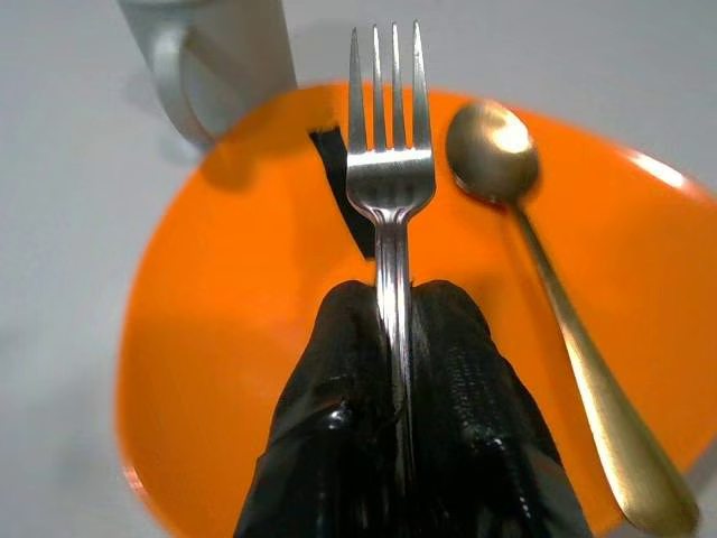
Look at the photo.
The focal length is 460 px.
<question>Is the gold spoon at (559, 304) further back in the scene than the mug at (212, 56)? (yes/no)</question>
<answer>No</answer>
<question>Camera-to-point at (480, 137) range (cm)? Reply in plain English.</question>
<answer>Seen from the camera, the point at (480, 137) lies at a depth of 19.2 centimeters.</answer>
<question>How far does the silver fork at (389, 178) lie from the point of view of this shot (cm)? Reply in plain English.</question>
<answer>The silver fork at (389, 178) is at a depth of 11.2 centimeters.</answer>
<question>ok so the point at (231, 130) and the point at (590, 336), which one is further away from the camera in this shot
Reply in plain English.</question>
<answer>Comparing the point at (231, 130) with the point at (590, 336), the object at greater depth is the point at (231, 130).</answer>
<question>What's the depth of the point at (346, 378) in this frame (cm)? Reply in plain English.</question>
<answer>The distance from the camera to the point at (346, 378) is 6.4 centimeters.</answer>
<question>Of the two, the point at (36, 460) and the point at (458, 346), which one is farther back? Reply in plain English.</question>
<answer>Ranking the point at (36, 460) and the point at (458, 346) by depth, the farther comes out as the point at (36, 460).</answer>
